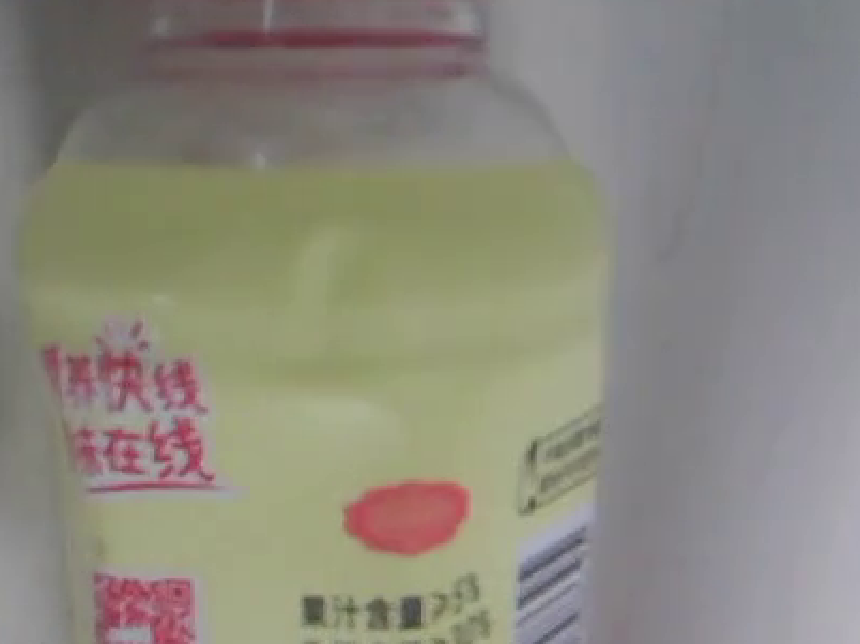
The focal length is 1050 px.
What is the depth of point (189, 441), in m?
0.09
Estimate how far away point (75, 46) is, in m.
0.13
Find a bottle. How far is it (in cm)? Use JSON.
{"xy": [324, 570], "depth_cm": 9.7}
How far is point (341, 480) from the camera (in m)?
0.09
